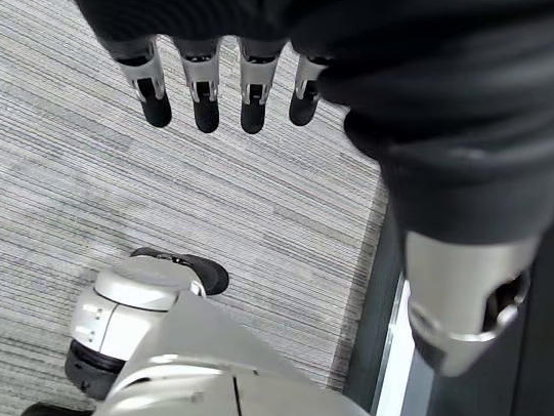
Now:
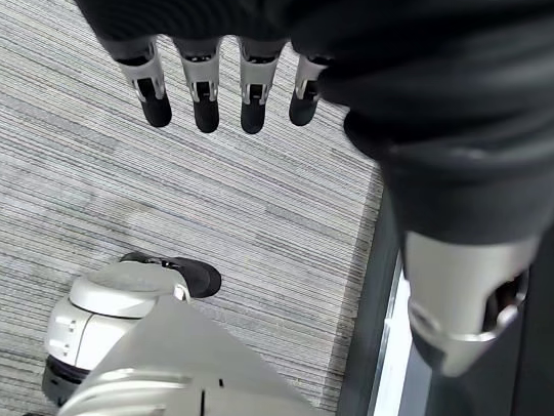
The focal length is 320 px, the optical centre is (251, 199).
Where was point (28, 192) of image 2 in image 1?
[44, 186]
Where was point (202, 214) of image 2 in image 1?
[211, 213]
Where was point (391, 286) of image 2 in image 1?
[395, 292]
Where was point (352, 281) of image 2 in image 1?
[357, 283]
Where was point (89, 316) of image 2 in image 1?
[114, 306]
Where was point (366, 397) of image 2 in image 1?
[368, 397]
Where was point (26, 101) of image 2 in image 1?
[45, 98]
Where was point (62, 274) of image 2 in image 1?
[75, 267]
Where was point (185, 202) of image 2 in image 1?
[196, 201]
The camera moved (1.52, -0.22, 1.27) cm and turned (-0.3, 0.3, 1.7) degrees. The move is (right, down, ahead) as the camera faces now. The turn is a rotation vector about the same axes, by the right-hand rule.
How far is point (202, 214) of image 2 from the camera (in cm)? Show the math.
Same point in image 1: (211, 213)
Lens distortion: small
With the camera's turn undone = (211, 213) rotated by (0.3, -0.3, -1.7) degrees = (210, 213)
Disparity in x = 210 - 202 = 8 px, too small to triangulate
Depth by eye ~ 64.4 cm
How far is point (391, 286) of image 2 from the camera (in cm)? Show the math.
Same point in image 1: (395, 292)
Lens distortion: small
With the camera's turn undone = (395, 292) rotated by (0.3, -0.3, -1.7) degrees = (395, 286)
Disparity in x = 395 - 391 = 4 px, too small to triangulate
Depth by eye ~ 59.8 cm
